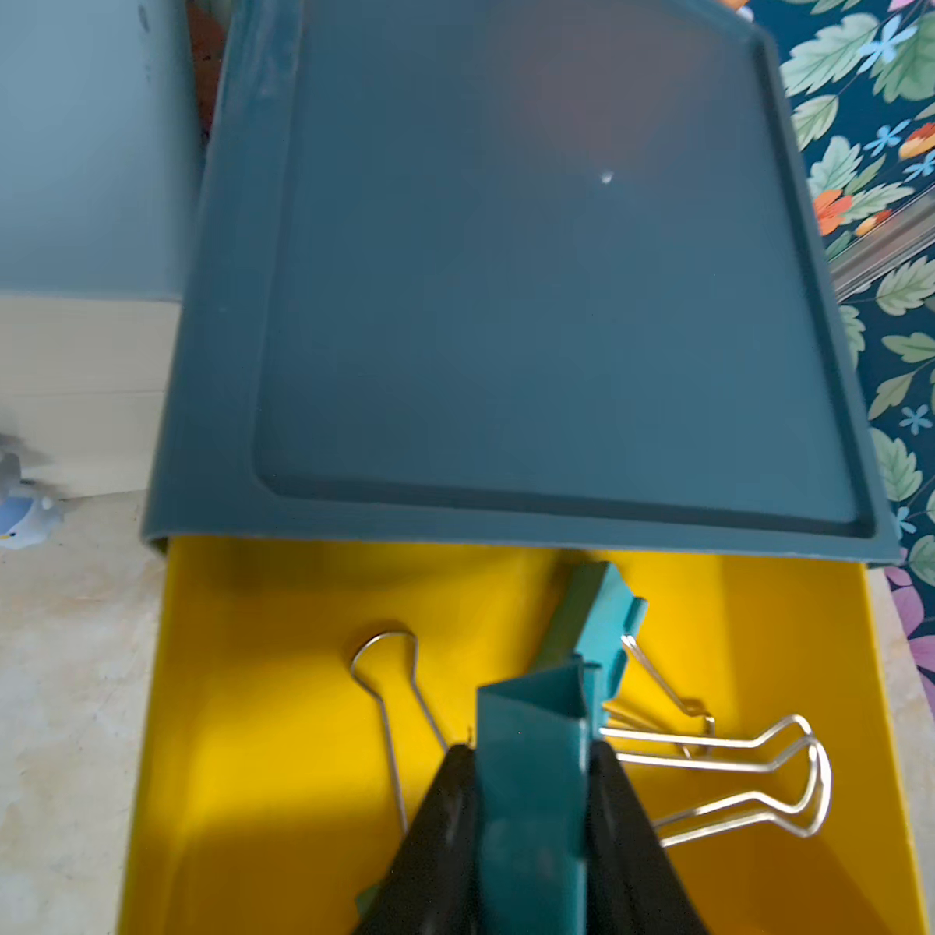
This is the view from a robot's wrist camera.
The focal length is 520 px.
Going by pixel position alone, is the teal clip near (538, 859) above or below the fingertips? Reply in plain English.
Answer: The teal clip near (538, 859) appears below the fingertips in the photo.
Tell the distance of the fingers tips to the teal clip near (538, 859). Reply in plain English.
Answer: The teal clip near (538, 859) lies roughly 1.9 centimetres from the fingertips.
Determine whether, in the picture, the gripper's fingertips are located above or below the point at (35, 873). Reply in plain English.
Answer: The gripper's fingertips appear above the point at (35, 873) in the picture.
